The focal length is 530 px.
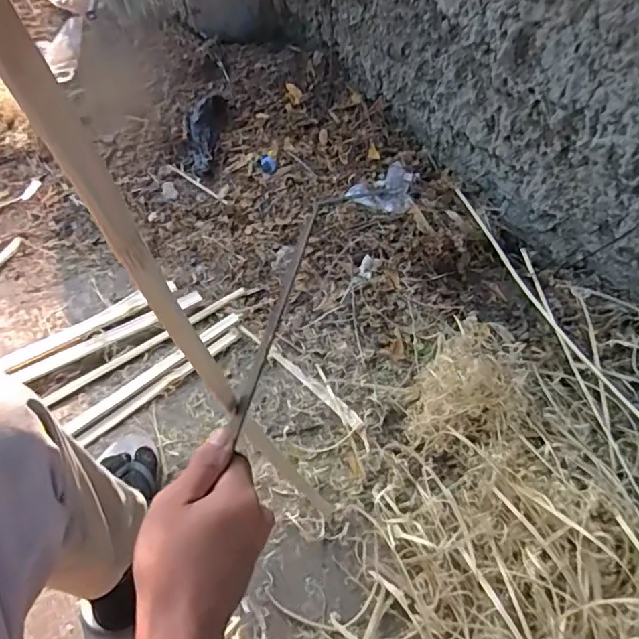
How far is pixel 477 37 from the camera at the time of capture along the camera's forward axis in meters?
0.938

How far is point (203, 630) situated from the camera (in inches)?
11.88

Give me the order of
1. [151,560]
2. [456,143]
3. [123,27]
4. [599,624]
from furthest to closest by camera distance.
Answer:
[123,27] > [456,143] > [599,624] > [151,560]

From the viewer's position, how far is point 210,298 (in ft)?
3.329

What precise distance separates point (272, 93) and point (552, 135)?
64.7 cm

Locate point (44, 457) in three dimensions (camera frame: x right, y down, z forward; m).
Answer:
(-0.187, 0.094, 0.359)

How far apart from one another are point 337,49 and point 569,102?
0.616 meters

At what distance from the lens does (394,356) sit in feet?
3.010

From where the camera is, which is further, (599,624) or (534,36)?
(534,36)

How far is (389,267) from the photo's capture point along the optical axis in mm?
982

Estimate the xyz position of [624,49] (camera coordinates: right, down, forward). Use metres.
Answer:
(0.445, -0.393, 0.770)

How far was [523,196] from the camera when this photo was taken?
1030 mm

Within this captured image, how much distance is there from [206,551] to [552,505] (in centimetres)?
53.0

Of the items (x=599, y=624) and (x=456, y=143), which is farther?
(x=456, y=143)

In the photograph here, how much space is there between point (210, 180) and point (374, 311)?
0.499 m

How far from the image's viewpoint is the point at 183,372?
35.88 inches

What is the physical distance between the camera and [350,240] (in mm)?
1022

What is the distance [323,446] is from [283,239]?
42.0cm

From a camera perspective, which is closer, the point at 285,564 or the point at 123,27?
the point at 285,564

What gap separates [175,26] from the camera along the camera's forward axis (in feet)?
4.349

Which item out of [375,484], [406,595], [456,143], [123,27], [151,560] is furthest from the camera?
[123,27]

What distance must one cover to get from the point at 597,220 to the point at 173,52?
1.045 metres

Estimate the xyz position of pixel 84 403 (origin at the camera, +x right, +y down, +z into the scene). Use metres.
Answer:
(-0.388, 0.139, 0.871)
